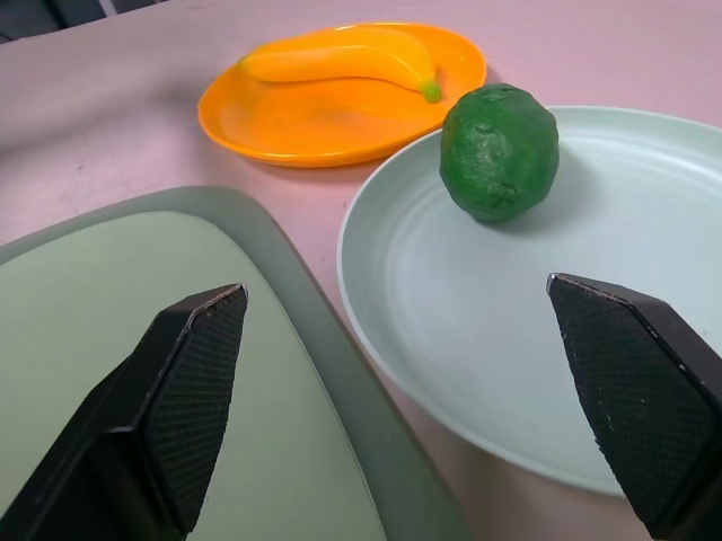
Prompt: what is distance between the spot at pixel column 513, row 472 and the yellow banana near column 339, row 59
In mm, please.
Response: 321 millimetres

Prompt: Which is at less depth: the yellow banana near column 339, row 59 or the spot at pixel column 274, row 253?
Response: the spot at pixel column 274, row 253

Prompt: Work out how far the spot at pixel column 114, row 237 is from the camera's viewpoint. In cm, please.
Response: 25.1 centimetres

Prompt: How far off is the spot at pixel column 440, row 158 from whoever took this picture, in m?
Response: 0.213 metres

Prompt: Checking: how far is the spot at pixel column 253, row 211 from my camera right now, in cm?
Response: 24.9 centimetres

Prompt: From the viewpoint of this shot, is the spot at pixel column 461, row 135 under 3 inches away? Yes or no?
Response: no

